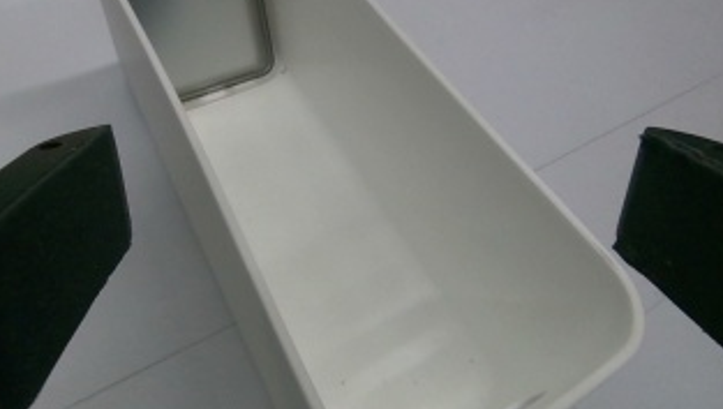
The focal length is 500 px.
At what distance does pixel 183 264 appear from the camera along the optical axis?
0.227m

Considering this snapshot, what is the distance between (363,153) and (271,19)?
10.3 cm

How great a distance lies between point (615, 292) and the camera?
0.148m

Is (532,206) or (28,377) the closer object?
(28,377)

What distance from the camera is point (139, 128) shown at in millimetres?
265

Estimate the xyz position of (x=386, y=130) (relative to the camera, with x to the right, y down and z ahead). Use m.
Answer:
(0.011, -0.033, 0.226)

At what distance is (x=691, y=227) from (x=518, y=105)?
262 mm

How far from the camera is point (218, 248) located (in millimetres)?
173

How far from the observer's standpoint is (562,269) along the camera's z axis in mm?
164

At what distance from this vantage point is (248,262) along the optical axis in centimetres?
12.9

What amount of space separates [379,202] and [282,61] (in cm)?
10.9

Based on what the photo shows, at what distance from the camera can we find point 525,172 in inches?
6.46

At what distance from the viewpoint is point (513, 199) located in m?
0.173

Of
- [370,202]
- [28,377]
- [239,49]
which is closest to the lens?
[28,377]

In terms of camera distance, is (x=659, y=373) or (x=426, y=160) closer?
(x=426, y=160)

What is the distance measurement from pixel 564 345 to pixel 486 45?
24.8 centimetres

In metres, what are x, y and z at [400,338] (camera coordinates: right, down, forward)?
(0.017, 0.058, 0.222)
